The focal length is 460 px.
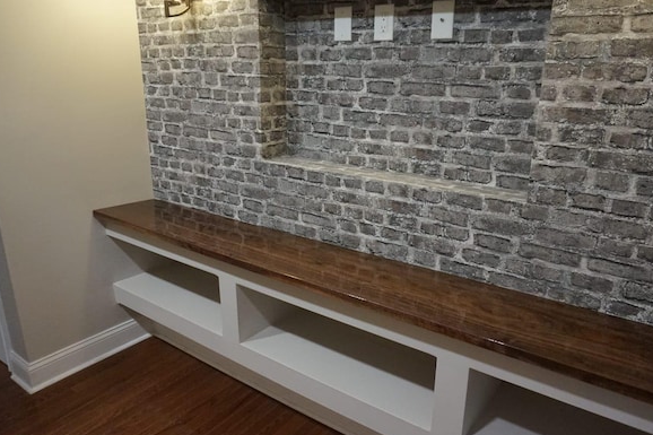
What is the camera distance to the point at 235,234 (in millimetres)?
2329

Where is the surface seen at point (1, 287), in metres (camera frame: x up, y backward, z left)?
(-0.36, -2.42, 1.68)

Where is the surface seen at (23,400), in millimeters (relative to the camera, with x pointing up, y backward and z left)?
(-938, -2375, 1552)

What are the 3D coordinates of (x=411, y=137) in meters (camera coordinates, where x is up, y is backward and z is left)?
(0.37, -2.08, -0.39)

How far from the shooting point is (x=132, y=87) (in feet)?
8.96

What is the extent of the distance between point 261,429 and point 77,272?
1.35m

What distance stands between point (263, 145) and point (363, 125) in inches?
20.6

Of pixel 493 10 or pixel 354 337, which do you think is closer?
pixel 493 10

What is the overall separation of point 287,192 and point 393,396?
1076mm

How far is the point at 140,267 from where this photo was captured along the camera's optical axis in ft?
9.58

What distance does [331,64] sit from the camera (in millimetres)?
2267

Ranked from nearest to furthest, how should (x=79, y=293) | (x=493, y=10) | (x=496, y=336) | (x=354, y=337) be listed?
(x=496, y=336)
(x=493, y=10)
(x=354, y=337)
(x=79, y=293)

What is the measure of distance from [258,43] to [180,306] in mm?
1427

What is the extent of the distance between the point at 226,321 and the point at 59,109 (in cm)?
139

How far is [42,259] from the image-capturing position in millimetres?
2416

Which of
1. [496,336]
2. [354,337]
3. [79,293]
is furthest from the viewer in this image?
[79,293]

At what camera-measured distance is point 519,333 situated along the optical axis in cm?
141

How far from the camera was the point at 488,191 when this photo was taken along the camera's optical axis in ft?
5.96

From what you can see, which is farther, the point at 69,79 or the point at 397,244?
the point at 69,79

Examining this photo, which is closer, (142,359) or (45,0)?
(45,0)

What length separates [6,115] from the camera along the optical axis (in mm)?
2182

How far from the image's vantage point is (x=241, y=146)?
243cm

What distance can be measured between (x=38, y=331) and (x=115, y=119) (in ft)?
4.03
